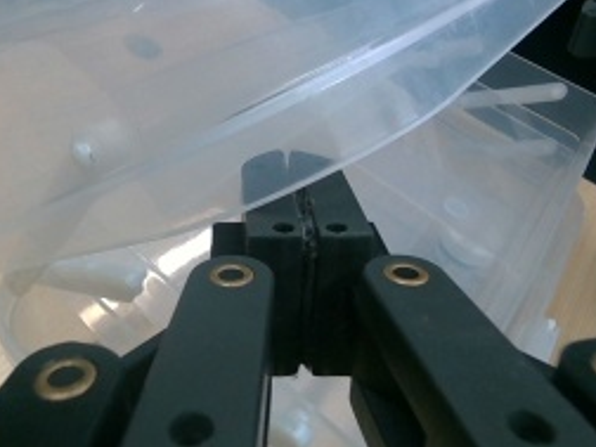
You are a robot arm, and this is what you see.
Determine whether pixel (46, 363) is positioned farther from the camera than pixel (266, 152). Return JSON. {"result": false}
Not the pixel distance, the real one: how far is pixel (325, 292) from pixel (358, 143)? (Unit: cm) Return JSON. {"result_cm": 3.1}
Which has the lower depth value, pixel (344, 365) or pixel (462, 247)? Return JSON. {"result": "pixel (344, 365)"}
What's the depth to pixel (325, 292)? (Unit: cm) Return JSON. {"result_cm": 8.8}
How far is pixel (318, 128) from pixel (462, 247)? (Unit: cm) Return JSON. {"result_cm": 36.5}
